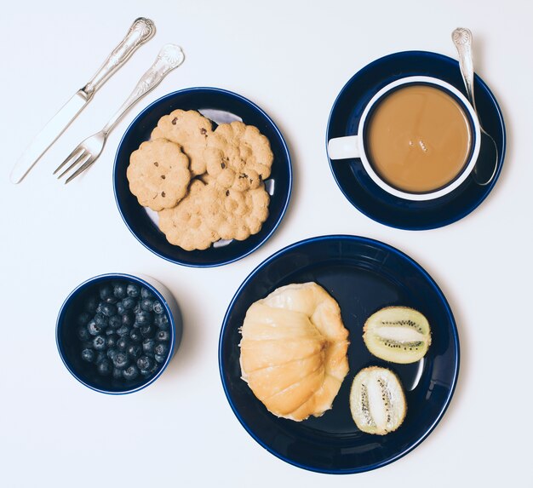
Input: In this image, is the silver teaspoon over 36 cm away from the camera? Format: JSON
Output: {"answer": true}
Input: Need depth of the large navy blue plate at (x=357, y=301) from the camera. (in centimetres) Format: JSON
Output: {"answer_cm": 70.1}
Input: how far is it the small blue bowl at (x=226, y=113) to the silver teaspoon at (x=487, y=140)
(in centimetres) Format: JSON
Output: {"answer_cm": 22.6}
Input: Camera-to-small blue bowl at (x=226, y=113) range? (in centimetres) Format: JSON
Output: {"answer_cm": 70.3}
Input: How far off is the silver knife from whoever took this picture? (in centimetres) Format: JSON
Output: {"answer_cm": 71.4}
